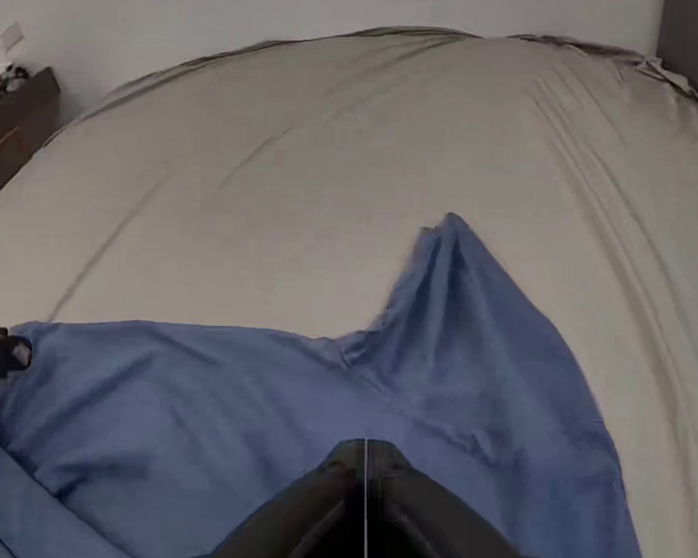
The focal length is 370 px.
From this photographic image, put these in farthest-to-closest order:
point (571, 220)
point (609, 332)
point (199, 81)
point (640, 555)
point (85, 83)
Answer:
point (85, 83) → point (199, 81) → point (571, 220) → point (609, 332) → point (640, 555)

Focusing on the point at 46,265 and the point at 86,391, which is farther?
the point at 46,265

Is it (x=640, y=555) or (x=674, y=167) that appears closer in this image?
(x=640, y=555)

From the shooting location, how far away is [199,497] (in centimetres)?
21.4

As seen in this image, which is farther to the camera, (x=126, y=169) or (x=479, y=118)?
(x=126, y=169)

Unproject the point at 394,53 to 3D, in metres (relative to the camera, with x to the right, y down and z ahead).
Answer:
(0.102, -0.539, 0.767)

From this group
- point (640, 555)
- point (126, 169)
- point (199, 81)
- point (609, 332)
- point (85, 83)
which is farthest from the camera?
point (85, 83)

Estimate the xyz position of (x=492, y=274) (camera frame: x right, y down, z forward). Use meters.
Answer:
(0.124, -0.004, 0.302)

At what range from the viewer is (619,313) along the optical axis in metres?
0.256

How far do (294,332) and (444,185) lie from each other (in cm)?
23.5

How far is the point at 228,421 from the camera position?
0.823 ft

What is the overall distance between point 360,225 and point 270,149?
23.2 centimetres

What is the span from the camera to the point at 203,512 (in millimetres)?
206

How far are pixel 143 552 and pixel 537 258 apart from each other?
0.403 m

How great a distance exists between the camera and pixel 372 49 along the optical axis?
2.649ft

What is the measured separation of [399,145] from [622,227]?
294 mm

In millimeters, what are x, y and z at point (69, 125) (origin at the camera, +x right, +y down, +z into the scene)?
(-985, -549, 981)

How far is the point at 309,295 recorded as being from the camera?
31.9 cm

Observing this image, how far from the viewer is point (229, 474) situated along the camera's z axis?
0.733 feet

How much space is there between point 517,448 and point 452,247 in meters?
0.183

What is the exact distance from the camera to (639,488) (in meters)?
0.167

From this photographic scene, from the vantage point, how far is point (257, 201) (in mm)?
425

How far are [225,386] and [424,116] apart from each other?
463mm
